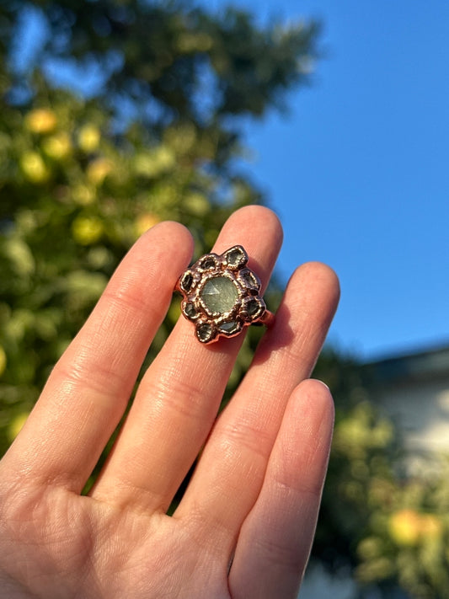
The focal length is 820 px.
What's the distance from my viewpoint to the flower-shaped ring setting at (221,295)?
210 mm.

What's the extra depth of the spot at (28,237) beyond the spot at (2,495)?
45 mm.

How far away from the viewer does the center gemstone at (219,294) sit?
211 mm.

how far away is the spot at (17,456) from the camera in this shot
189 mm.

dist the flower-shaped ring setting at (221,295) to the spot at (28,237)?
60 mm.

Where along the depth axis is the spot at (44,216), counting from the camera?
237 mm.

